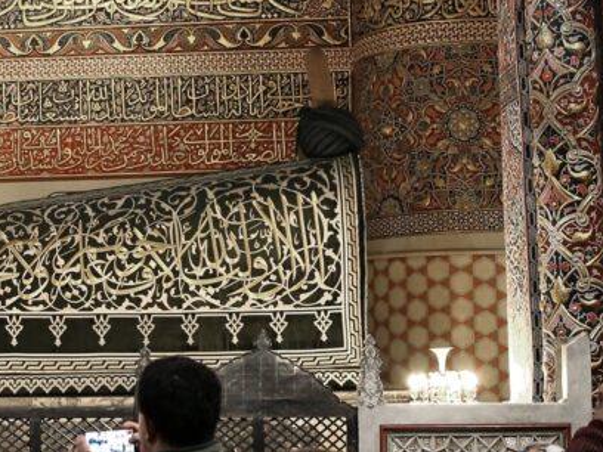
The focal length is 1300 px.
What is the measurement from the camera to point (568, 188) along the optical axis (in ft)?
19.5

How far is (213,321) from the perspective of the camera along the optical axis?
8414 millimetres

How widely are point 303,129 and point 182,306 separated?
1675 millimetres

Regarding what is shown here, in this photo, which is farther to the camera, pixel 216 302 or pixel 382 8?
pixel 382 8

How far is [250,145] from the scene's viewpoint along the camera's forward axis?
468 inches

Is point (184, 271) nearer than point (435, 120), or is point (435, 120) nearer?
point (184, 271)

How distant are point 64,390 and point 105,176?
3905 millimetres

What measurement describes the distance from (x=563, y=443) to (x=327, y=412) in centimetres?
108

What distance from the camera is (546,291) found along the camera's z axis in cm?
590

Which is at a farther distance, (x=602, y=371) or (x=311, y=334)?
(x=311, y=334)

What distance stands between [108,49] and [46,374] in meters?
4.60

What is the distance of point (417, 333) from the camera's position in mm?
10892

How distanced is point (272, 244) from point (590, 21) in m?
3.20

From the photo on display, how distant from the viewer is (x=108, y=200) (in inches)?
354

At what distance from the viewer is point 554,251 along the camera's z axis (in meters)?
5.92

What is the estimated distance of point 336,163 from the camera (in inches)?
361

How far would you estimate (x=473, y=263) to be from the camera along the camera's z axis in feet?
35.9

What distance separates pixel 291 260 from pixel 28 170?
4.07 metres

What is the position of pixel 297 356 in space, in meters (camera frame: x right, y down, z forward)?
(-0.02, 0.84, 8.30)

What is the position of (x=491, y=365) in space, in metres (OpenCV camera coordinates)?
(1.56, 1.15, 10.82)

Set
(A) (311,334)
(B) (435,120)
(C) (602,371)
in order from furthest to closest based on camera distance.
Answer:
(B) (435,120)
(A) (311,334)
(C) (602,371)

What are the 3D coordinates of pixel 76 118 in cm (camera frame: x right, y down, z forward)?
(-208, -99, 1193)

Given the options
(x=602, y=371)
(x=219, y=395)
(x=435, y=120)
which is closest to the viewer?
(x=219, y=395)
